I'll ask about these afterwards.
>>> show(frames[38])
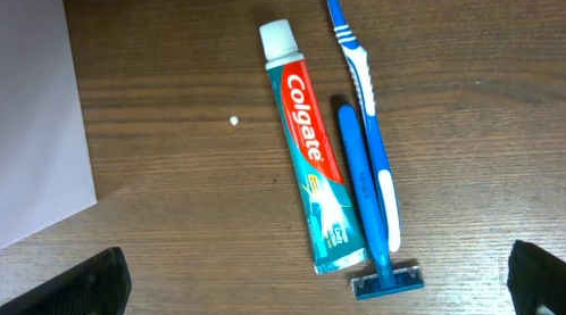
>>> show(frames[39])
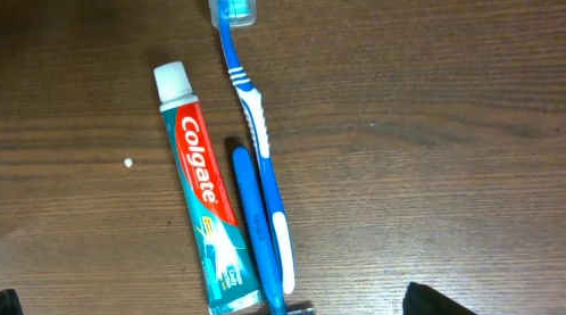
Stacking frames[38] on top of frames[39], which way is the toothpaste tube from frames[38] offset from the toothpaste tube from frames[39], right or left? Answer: right
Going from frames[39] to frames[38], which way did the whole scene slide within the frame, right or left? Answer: right
